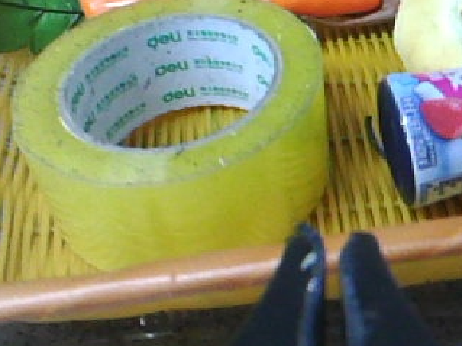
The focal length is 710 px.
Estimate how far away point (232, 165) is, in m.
0.222
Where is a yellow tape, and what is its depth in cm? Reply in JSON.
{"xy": [232, 187], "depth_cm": 22.4}
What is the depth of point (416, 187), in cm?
23.7
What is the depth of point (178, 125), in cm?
31.4
